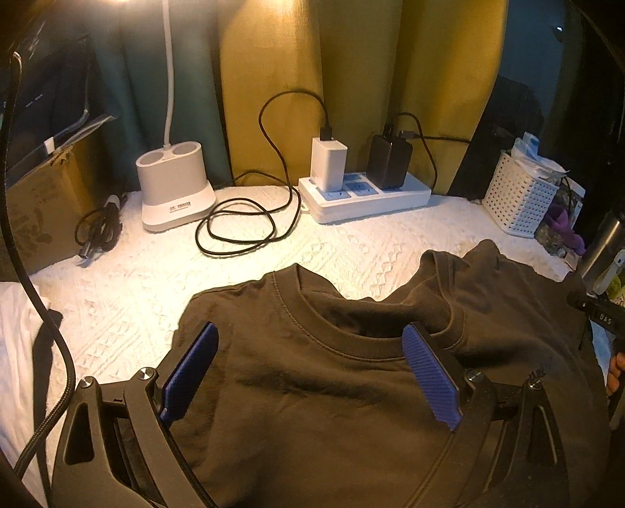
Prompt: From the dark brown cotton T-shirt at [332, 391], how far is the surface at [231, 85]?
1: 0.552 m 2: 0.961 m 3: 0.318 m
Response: 3

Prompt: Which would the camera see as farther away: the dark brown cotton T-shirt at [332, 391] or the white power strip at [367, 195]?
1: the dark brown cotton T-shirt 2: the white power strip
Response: 2

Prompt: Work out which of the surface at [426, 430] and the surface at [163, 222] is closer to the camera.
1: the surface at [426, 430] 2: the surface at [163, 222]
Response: 1

